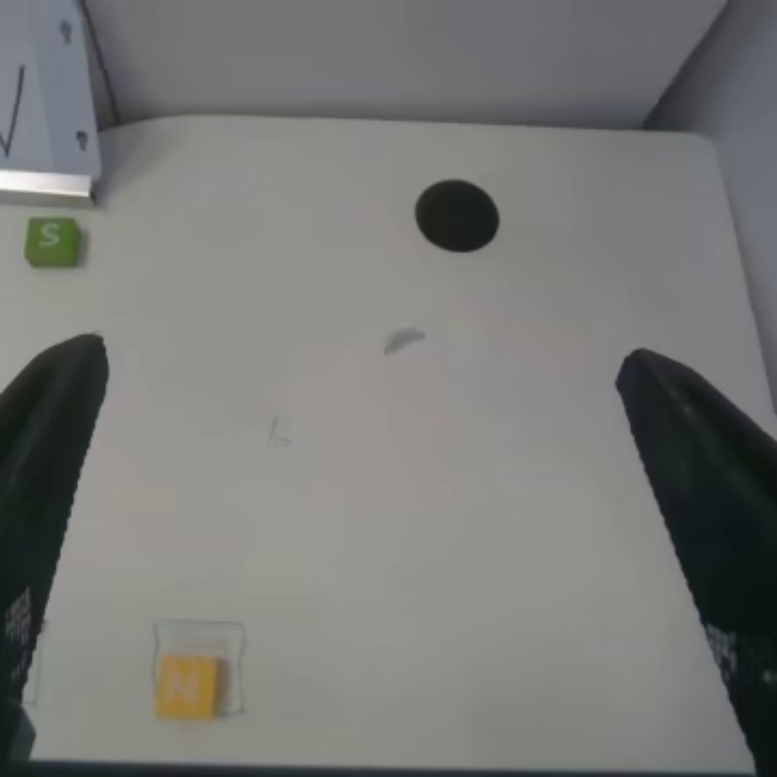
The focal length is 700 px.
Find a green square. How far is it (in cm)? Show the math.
Position in the image: (57, 236)
Opposite edges: (26, 242), (80, 242)
Size in pixels = 80 − 26 = 54 px
True size ≈ 3.5 cm
Depth = focal length × true size / size in pixels = 700 × 3.5 / 54 = 45.4 cm
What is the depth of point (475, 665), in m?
0.393
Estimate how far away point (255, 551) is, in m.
0.409
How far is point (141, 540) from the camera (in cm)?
40.8
